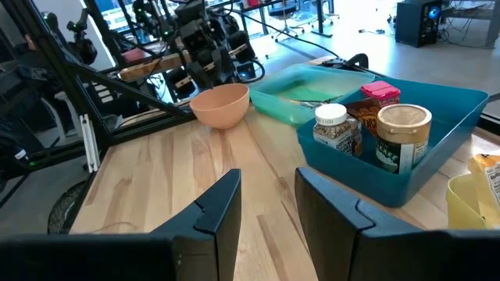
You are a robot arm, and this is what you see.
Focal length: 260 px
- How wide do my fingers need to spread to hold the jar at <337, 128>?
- It measures about 70 mm.
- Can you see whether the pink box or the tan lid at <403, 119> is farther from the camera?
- Probably the pink box.
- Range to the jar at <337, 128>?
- Roughly 361 mm.
